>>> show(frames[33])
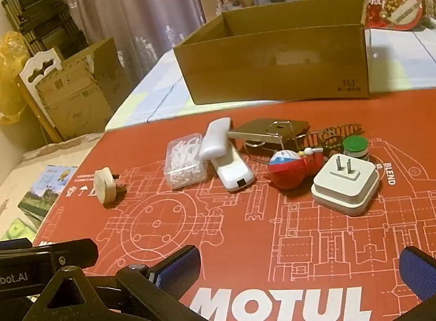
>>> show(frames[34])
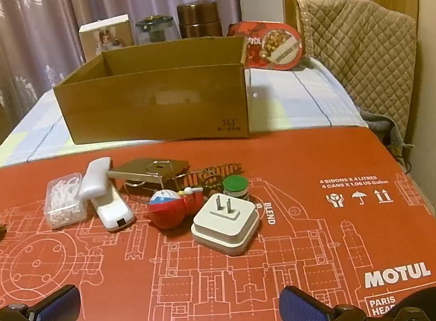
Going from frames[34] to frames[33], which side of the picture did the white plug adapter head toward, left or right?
Right.
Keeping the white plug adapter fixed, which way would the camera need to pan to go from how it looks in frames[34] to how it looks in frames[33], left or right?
Left.
